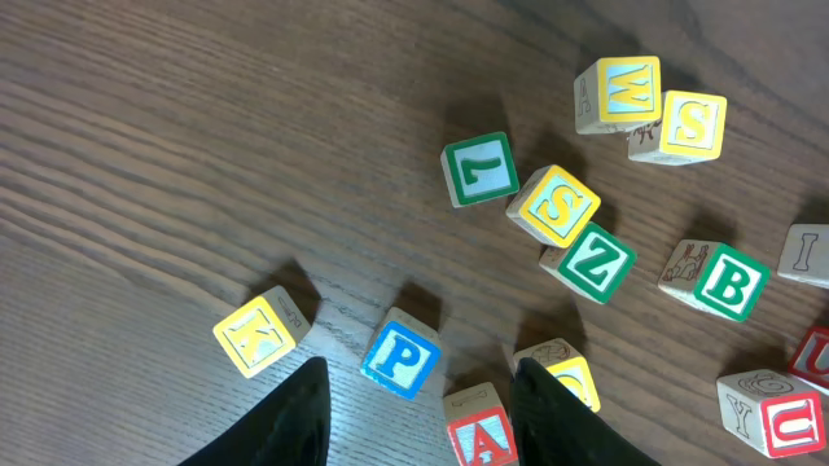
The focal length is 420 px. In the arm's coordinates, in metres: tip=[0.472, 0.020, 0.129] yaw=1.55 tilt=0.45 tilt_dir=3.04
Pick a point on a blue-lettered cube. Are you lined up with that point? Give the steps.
Blue-lettered cube: pixel (404, 344)
Spot straight below the gripper: (406, 292)
Offset right in the picture ≈ -0.002 m
Offset up in the picture ≈ -0.020 m
Picture right, in the arm's axes = (cos(yaw), sin(yaw)) = (cos(1.55), sin(1.55)) = (0.021, 1.000)
Picture up, in the arm's axes = (-sin(yaw), cos(yaw)) = (-1.000, 0.021)
Move = offset right × picture right + offset up × picture up = -0.002 × (0.021, 1.000) + (-0.020) × (-1.000, 0.021) = (0.020, -0.002) m
Goal = tip + move = (0.472, 0.020) + (0.020, -0.002) = (0.492, 0.018) m
Distance to move = √(0.020² + (-0.002)²) = 0.02010 m
Lined up (within 0.02 m)? 0.02010 ≥ 0.02, so no
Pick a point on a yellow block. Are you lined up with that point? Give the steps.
Yellow block: pixel (251, 334)
Spot straight below the gripper: (406, 292)
Offset right in the picture ≈ -0.074 m
Offset up in the picture ≈ -0.017 m
Picture right, in the arm's axes = (cos(yaw), sin(yaw)) = (cos(1.55), sin(1.55)) = (0.021, 1.000)
Picture up, in the arm's axes = (-sin(yaw), cos(yaw)) = (-1.000, 0.021)
Move = offset right × picture right + offset up × picture up = -0.074 × (0.021, 1.000) + (-0.017) × (-1.000, 0.021) = (0.015, -0.074) m
Goal = tip + move = (0.472, 0.020) + (0.015, -0.074) = (0.487, -0.054) m
Distance to move = √(0.015² + (-0.074)²) = 0.076 m
Lined up (within 0.02 m)? 0.076 ≥ 0.02, so no
